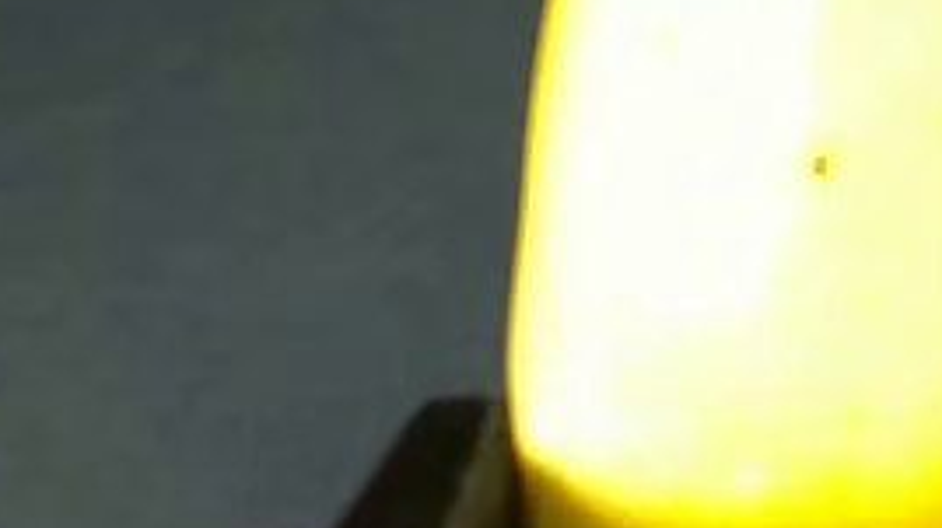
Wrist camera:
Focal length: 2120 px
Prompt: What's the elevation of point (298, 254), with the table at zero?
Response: Approx. 0.0 centimetres.

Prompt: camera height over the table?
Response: Approx. 31.4 centimetres.

